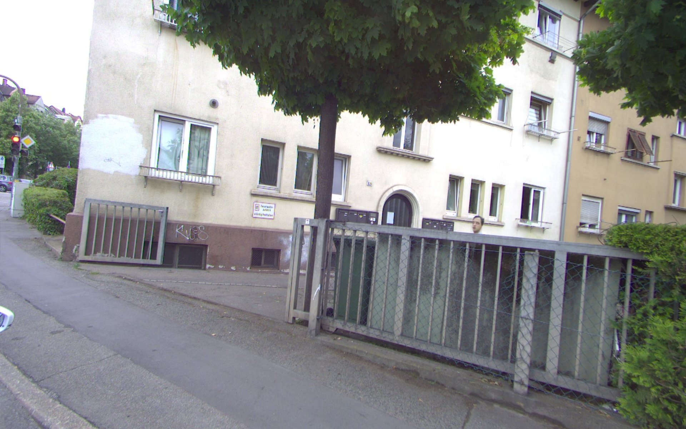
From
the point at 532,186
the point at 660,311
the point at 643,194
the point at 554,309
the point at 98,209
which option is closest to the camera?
the point at 660,311

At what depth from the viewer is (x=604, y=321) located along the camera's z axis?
2.74 meters

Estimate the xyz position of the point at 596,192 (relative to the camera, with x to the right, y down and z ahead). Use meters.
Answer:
(9.33, -1.12, 13.04)

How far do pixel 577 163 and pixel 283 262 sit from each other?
11160 mm

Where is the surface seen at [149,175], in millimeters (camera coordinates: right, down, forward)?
(-3879, -932, 7020)

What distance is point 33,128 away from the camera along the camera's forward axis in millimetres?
50560

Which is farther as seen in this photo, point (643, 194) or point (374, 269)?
point (643, 194)

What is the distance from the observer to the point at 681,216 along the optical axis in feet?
49.6

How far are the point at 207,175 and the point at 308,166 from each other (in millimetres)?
2563

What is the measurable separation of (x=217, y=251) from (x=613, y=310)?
22.3 feet

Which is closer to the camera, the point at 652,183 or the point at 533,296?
the point at 533,296

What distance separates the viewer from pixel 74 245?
6445mm

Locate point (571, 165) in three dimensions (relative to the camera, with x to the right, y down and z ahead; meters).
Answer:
(8.00, -1.99, 12.45)

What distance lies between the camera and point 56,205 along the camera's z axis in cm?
849

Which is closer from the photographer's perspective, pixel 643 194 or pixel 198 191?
pixel 198 191

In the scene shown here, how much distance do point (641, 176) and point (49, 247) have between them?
19195mm

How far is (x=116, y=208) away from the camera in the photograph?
22.2 ft

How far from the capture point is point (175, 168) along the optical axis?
7342mm

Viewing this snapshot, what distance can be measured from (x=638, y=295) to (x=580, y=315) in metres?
0.41

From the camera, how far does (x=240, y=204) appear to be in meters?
7.78

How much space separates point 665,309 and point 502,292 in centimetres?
107

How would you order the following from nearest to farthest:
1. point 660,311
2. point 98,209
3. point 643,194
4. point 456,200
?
point 660,311 < point 98,209 < point 456,200 < point 643,194

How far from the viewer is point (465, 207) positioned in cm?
1051
